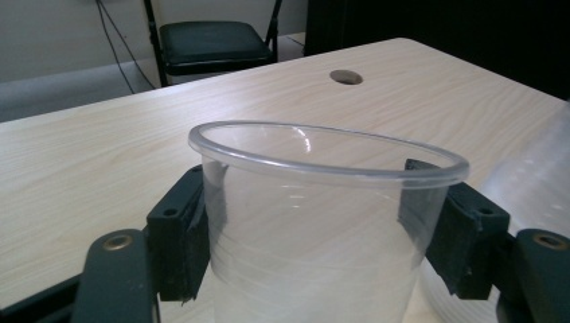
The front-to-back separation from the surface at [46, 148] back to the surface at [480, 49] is 62 cm.
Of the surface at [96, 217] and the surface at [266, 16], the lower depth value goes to the surface at [96, 217].
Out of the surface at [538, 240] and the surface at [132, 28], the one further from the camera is the surface at [132, 28].
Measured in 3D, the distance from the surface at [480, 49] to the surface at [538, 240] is 105 cm.
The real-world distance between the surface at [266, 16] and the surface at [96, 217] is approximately 146 cm.
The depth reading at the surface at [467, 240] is 7 cm.
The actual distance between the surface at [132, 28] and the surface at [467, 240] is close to 137 cm.
